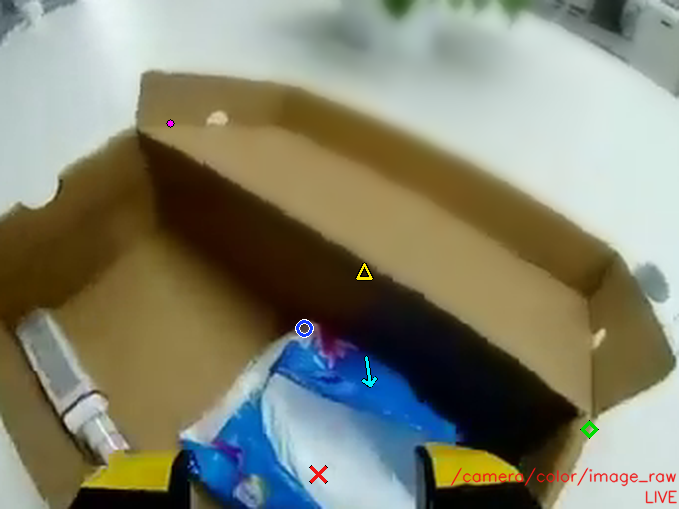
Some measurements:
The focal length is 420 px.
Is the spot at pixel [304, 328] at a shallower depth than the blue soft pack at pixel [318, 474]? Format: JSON {"result": false}
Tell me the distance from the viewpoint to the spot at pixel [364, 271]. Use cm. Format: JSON {"result_cm": 17}
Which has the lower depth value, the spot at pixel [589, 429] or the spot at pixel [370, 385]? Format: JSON {"result": "spot at pixel [589, 429]"}
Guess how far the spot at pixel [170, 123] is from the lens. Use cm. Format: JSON {"result_cm": 26}
